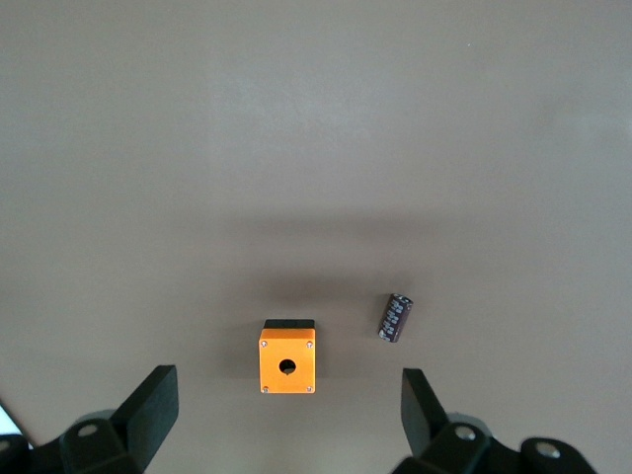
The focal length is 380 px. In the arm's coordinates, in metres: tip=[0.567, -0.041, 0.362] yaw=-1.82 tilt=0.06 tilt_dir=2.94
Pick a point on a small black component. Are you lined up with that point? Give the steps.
Small black component: at (396, 318)
Spot straight below the gripper: (307, 236)
Error right in the image ≈ 0.120 m
Error up in the image ≈ -0.112 m
Image right, in the arm's axes = (cos(yaw), sin(yaw)) = (cos(-1.82), sin(-1.82)) = (-0.247, -0.969)
Image up, in the arm's axes = (-sin(yaw), cos(yaw)) = (0.969, -0.247)
Move = error right × image right + error up × image up = 0.120 × (-0.247, -0.969) + (-0.112) × (0.969, -0.247) = (-0.138, -0.089) m
New position = tip + move = (0.567, -0.041) + (-0.138, -0.089) = (0.429, -0.130) m
Length of the move = √((-0.138)² + (-0.089)²) = 0.164 m
Lined up (within 0.02 m)? 0.164 ≥ 0.02, so no
